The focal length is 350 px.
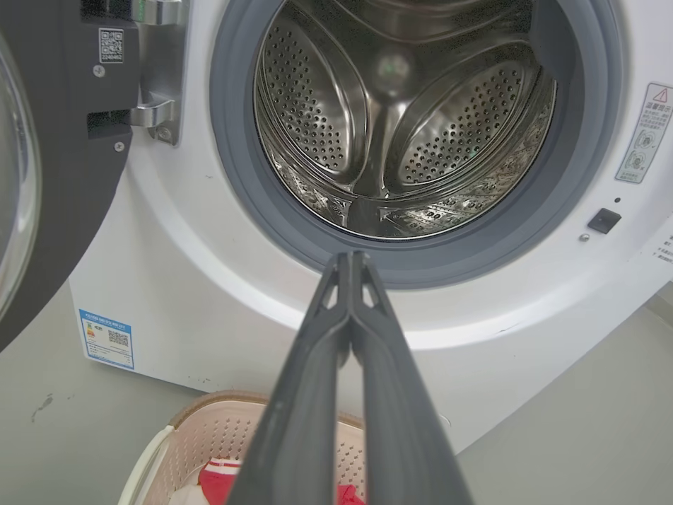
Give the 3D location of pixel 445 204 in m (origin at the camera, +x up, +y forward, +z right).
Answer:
(0.098, 0.697, 0.220)

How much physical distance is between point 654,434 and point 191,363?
1.06m

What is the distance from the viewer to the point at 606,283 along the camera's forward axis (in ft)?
1.10

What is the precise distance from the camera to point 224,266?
0.41 metres

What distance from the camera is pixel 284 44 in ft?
2.05

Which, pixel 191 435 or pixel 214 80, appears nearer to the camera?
pixel 214 80

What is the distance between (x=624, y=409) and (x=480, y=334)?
750mm

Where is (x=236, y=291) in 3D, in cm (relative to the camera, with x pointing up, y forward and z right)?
(-4.5, 41.0, -11.5)

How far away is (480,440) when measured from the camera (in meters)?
0.65

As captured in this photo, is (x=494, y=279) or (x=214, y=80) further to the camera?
(x=494, y=279)

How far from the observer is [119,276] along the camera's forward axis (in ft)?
1.36

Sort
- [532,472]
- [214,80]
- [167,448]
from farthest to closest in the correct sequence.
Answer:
[532,472], [167,448], [214,80]

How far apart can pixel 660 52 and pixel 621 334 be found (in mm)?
1153

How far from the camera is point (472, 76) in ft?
1.99

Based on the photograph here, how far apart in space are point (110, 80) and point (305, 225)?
8.82 inches

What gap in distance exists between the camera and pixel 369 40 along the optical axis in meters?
0.59

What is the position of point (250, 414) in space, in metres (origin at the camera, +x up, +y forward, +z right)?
(-0.202, 0.446, -0.107)

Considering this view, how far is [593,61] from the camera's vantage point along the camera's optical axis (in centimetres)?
24.1

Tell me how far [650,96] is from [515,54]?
1.314 ft

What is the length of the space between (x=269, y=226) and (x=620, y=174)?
1.101 feet

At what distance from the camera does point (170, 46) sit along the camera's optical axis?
276 millimetres

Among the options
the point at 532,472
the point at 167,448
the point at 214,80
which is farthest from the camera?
the point at 532,472

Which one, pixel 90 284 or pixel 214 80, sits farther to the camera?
pixel 90 284
